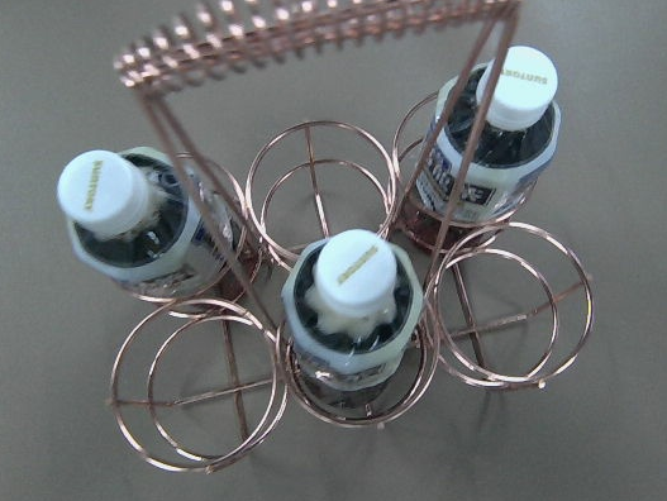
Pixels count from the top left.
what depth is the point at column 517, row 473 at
41 centimetres

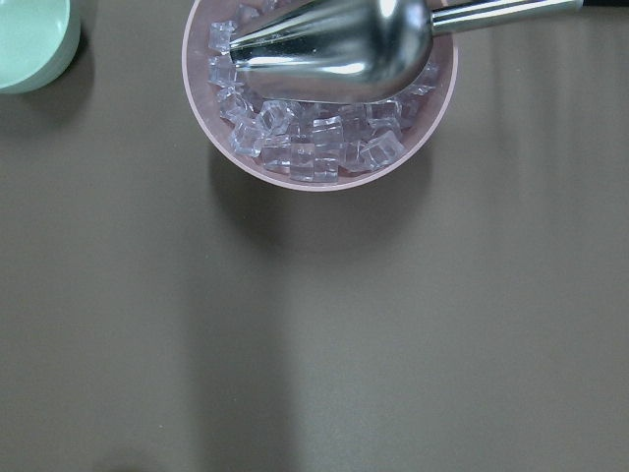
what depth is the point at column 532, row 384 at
40 centimetres

